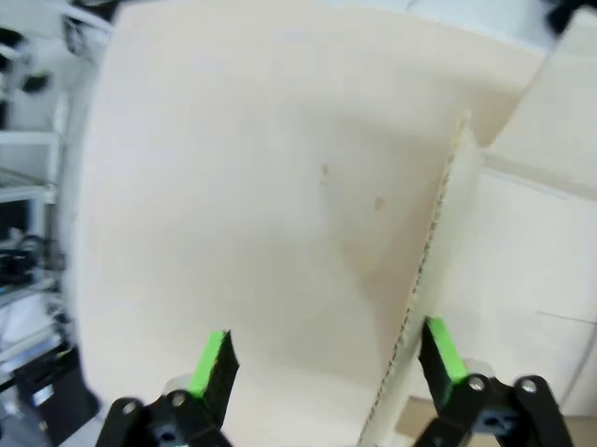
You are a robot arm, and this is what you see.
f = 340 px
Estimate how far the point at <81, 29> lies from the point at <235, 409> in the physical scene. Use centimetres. approx 194.7 cm
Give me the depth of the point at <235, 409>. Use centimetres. 38.2 cm.
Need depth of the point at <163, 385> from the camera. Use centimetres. Close to 40.6 cm.
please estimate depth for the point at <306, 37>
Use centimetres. Maybe 29.9 cm.
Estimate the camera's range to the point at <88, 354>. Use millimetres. Around 440 mm.
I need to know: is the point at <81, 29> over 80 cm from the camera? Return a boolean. True
